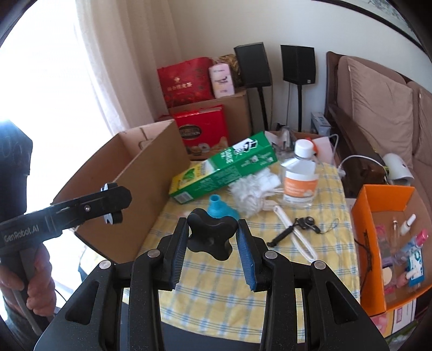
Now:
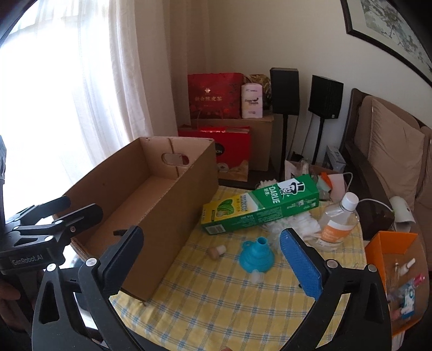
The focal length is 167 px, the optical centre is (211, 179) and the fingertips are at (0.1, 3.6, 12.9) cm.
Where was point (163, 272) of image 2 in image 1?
[140, 241]
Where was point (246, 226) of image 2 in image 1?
[209, 190]
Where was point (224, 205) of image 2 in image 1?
[188, 174]
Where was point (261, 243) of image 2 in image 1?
[214, 200]
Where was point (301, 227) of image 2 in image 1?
[261, 184]
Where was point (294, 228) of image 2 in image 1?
[252, 184]
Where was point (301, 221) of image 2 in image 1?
[260, 178]
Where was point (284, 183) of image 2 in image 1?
[239, 144]
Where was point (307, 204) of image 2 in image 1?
[263, 160]
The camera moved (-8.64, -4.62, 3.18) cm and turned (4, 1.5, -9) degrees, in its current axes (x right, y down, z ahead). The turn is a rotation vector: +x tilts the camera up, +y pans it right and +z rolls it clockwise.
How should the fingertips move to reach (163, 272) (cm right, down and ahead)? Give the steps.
In image 1: (140, 241)
Lens distortion: too large to triangulate
Depth ≈ 25.7 cm
Right of the camera ≈ -8.7 cm
Down from the camera ≈ 16.6 cm
Offset = (right, down, depth) − fingertips = (-8.7, 16.6, 25.7) − (0.1, 3.6, 12.9) = (-8.8, 13.0, 12.8) cm
Between the fingers? no
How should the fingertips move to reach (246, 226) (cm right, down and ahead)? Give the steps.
In image 1: (209, 190)
Lens distortion: small
Without the rotation = (209, 190) rotated by (-4, -1.5, 9) degrees = (202, 201)
Parallax in x = 202 − 246 = -44 px
Pixels from centre = 202 − 211 = -9 px
Depth = (focal length × move right − pixels from centre × move ahead) / parallax = (167 × (-8.64) − (-9) × 3.18) / (-44) = (-1442.88 − (-28.62)) / (-44) = -1414.26 / (-44) = 32.1 cm
Right of the camera ≈ 6.9 cm
Down from the camera ≈ 9.5 cm
Offset = (right, down, depth) − fingertips = (6.9, 9.5, 32.1) − (0.1, 3.6, 12.9) = (6.8, 5.9, 19.2) cm
Between the fingers? no
